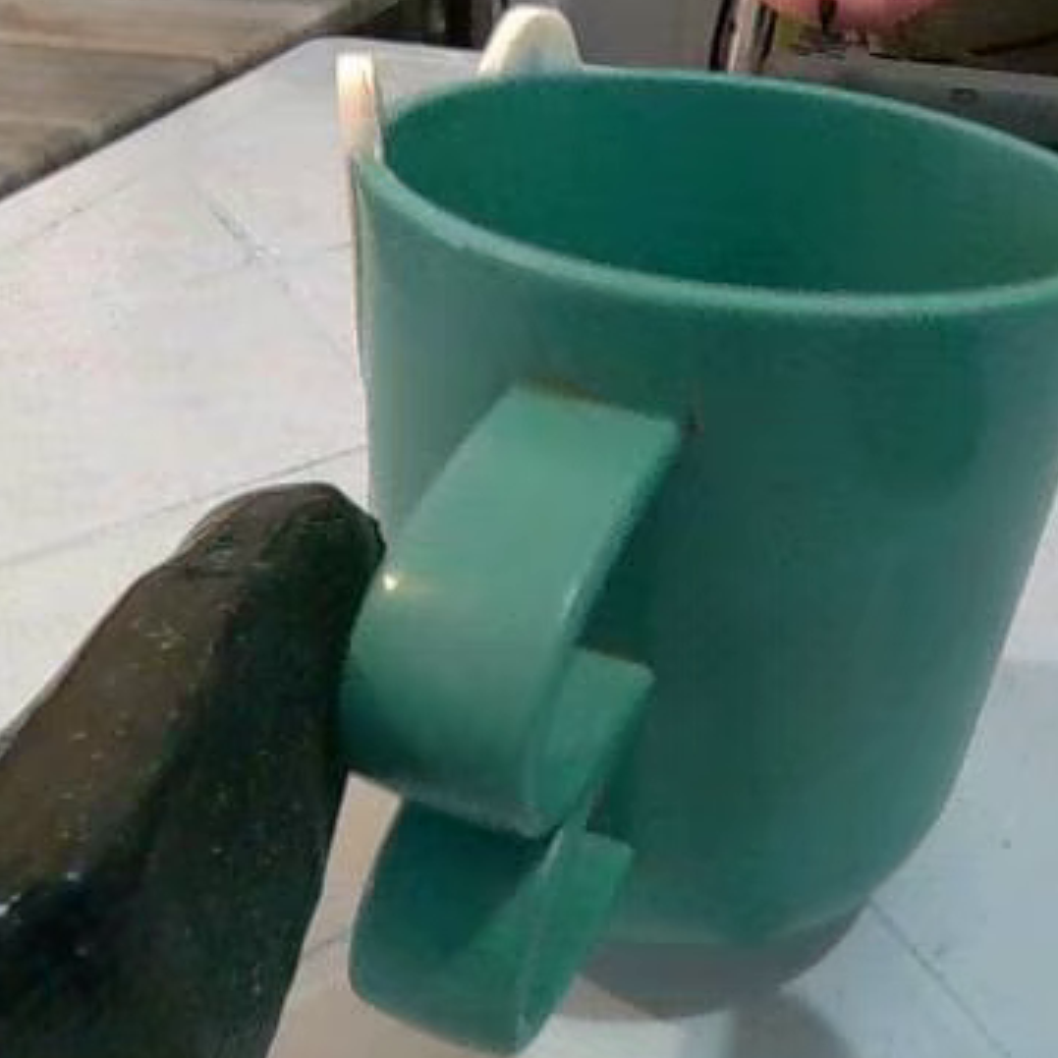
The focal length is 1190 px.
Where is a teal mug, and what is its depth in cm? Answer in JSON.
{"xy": [732, 502], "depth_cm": 9.9}
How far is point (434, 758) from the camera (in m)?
0.079
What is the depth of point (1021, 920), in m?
0.162
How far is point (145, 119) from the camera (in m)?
0.456
